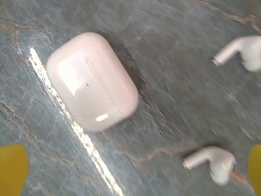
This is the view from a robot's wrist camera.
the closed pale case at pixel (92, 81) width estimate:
4 centimeters
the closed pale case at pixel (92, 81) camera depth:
14 centimeters
